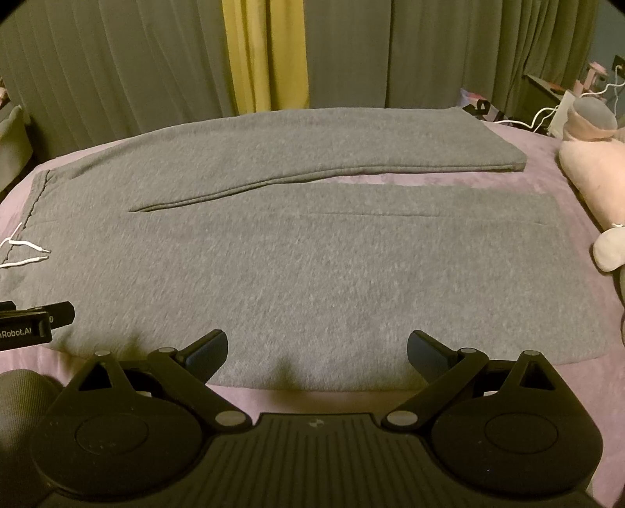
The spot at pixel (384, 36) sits 77.1 centimeters from the camera.
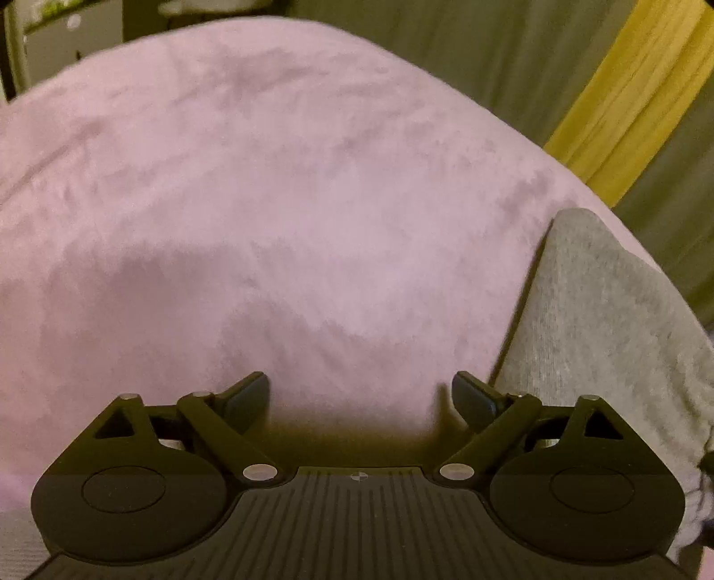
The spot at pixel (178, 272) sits 15.7 centimeters from the camera.
